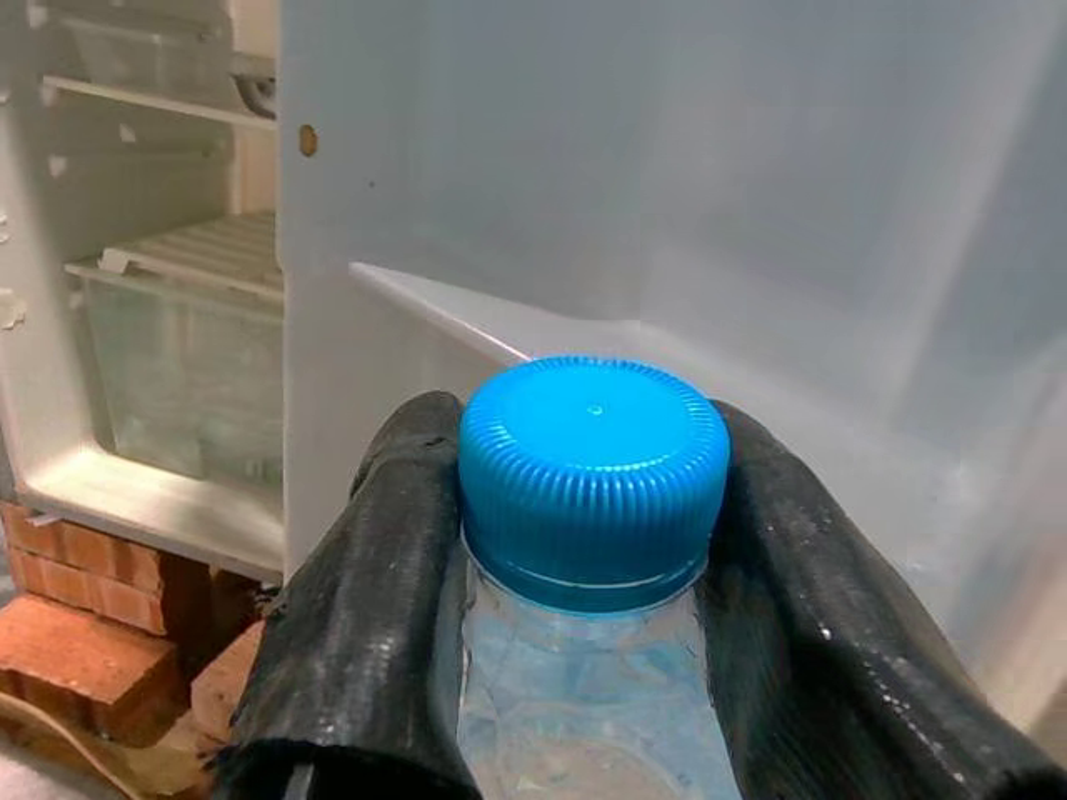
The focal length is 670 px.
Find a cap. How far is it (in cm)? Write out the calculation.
Pixel: (594, 459)
Opposite edges: (460, 479), (725, 490)
Size in the image = sqrt((725 - 460)^2 + (490 - 479)^2) = 265 px
Real size: about 2.8 cm
Depth = focal length * real size / size in the image = 670 * 2.8 / 265 = 7.1 cm
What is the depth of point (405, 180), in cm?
36.1
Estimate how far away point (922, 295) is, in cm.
20.4
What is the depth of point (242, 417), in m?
0.72
